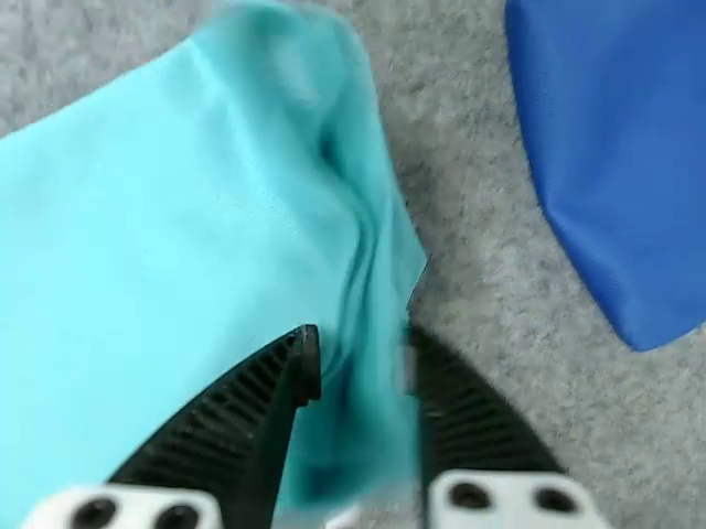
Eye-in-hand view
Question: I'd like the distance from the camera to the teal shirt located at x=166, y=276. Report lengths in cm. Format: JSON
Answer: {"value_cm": 17.0}

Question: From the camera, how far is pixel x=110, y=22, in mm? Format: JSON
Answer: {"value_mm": 176}

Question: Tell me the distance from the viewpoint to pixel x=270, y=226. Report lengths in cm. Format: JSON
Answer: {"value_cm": 15.6}

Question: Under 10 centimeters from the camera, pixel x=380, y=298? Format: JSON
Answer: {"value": false}

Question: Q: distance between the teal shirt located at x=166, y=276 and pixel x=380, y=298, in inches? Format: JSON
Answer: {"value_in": 3.0}

